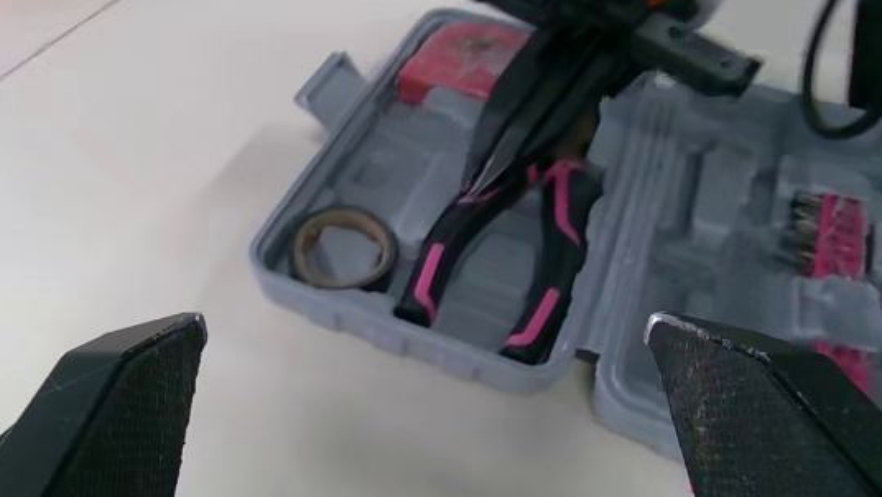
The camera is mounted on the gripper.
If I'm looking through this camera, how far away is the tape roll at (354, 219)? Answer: 25.8 cm
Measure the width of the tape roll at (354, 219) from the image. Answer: 4.0 cm
